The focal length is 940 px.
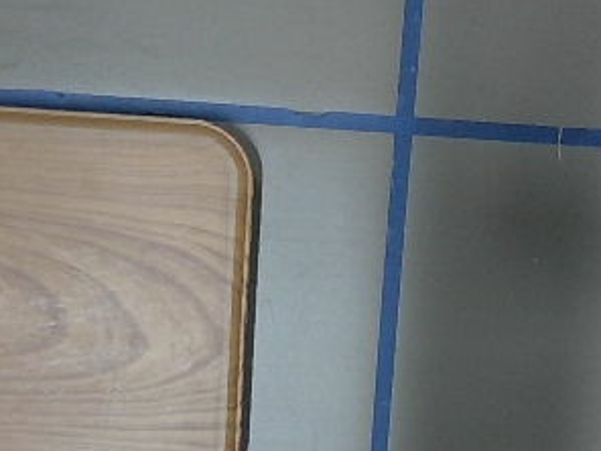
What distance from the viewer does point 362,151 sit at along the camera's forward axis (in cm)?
52.7

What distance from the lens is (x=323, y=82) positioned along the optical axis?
52.4 cm

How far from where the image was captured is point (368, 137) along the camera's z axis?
52.6 centimetres

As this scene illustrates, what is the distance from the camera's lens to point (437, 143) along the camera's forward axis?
52.4 centimetres

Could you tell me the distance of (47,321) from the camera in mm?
546

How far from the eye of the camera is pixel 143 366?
546 millimetres

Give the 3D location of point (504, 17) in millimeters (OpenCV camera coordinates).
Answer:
(112, -114, 515)

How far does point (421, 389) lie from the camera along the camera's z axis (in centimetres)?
54.0

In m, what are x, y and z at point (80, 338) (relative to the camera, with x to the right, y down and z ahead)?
(-0.126, 0.065, 0.546)

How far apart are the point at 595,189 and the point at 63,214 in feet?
0.984

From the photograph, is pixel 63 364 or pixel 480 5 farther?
pixel 63 364

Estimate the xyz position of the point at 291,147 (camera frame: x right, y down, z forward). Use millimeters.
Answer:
(-5, -44, 529)

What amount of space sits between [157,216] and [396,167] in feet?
0.451

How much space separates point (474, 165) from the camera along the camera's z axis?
524mm

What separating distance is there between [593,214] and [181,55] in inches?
9.71

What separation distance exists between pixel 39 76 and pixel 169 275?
13.0cm

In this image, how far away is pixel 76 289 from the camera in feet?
1.782

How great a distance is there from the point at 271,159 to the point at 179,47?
0.078m

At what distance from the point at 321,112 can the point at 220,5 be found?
3.14 inches
